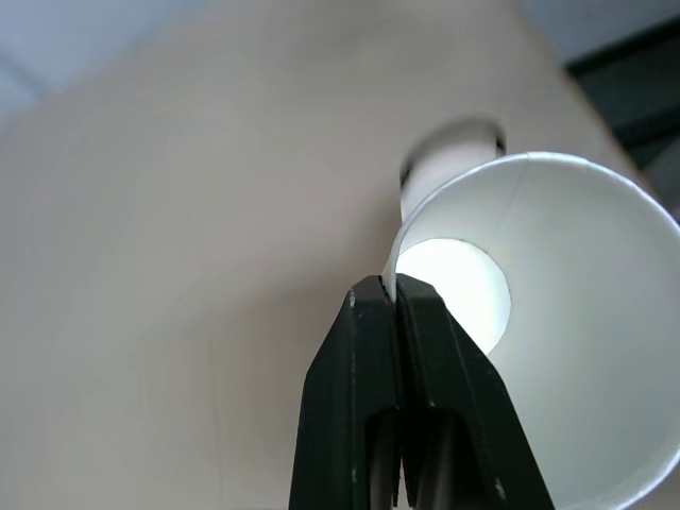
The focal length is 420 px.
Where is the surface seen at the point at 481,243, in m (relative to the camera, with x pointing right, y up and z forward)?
(0.049, 0.004, 0.144)

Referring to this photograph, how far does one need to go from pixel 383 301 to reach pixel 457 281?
7.8 cm

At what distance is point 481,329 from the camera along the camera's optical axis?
150 millimetres

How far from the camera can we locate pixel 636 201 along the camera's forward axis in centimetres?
8.0

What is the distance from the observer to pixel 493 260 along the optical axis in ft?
0.490

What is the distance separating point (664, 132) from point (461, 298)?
0.994 meters

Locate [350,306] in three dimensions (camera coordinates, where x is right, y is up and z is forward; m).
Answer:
(0.002, -0.009, 0.075)

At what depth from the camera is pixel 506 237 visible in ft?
0.440

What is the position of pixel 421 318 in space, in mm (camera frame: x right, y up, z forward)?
(14, -10, 71)

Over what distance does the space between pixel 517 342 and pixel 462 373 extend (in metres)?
0.092

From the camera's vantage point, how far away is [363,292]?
8.0 centimetres

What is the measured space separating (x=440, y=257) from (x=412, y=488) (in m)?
0.090

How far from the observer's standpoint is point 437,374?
0.203 feet

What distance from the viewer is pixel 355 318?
0.072m

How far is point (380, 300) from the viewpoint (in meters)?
0.077

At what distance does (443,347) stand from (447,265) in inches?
3.32

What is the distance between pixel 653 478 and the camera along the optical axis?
0.249 feet
